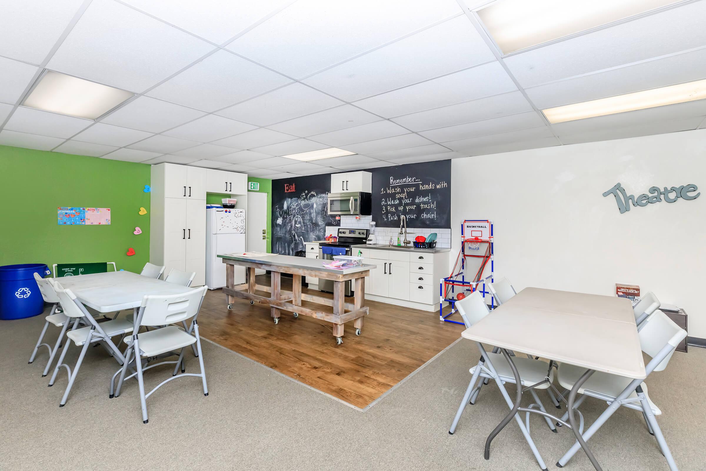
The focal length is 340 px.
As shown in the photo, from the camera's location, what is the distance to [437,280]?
5242mm

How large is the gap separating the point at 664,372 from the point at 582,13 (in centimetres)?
325

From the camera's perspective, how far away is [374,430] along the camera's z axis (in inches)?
86.9

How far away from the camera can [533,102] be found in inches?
115

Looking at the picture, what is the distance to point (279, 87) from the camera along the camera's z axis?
2.66m

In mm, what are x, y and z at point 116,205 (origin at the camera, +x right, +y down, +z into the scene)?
(-4002, -504, 5699)

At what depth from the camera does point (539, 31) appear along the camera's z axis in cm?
195

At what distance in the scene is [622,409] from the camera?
2527 millimetres

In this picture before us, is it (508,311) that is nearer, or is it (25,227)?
(508,311)

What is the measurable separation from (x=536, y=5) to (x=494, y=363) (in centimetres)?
212

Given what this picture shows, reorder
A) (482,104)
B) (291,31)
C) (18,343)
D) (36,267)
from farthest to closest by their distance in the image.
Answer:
(36,267)
(18,343)
(482,104)
(291,31)

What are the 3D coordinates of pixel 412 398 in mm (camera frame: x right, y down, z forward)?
(464, 1261, 2613)

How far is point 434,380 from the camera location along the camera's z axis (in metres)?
2.92

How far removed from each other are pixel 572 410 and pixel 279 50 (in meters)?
2.65

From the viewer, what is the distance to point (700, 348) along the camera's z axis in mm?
3758

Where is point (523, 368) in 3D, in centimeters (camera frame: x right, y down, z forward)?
(111, 87, 220)

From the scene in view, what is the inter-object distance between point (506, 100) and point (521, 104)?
201mm

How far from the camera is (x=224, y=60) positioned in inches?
88.0

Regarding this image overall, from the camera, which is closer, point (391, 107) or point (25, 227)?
point (391, 107)

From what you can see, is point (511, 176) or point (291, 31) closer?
point (291, 31)

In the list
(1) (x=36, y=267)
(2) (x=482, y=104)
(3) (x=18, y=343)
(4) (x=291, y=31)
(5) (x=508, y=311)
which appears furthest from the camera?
(1) (x=36, y=267)

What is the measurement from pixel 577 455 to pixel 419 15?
2664 mm

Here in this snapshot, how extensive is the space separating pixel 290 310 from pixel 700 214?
4.80m
